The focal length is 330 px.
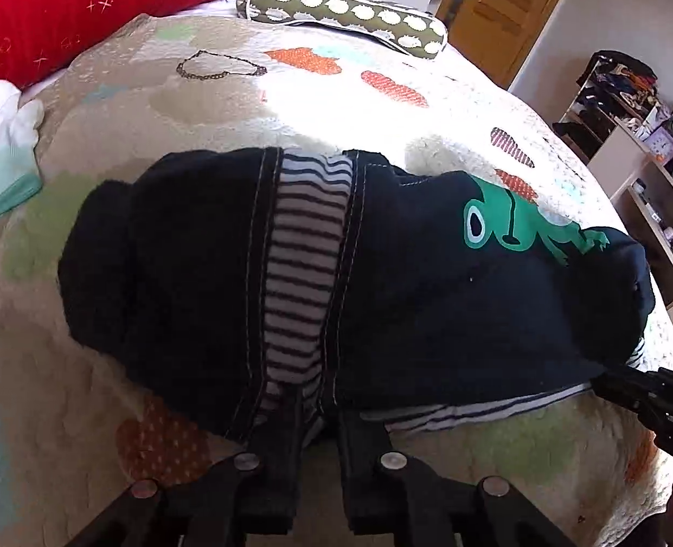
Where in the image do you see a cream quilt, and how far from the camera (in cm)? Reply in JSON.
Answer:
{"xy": [373, 122], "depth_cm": 28.7}

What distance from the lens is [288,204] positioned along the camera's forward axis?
0.120 meters

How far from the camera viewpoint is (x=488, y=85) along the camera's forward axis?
0.587m

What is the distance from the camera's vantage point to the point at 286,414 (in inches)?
3.75

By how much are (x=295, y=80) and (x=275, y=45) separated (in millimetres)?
146

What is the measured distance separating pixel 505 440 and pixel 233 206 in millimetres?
168

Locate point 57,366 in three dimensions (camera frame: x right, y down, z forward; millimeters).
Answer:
(-116, 35, 99)

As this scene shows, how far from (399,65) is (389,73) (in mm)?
70

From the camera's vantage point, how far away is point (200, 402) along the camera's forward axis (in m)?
0.102

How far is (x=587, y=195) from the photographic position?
383mm

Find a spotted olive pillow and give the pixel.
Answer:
[340,14]

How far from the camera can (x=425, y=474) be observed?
0.068 m

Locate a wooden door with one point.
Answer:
(508,4)

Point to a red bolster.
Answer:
(21,25)

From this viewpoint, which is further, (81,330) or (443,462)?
(443,462)

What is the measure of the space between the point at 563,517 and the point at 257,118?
35.5 centimetres

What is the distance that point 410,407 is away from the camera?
0.126 m

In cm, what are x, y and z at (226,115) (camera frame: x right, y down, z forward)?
(-8.5, -12.9, 23.7)

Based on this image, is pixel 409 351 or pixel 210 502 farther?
pixel 409 351

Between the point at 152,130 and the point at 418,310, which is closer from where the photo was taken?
the point at 418,310

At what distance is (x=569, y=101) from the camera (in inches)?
74.96
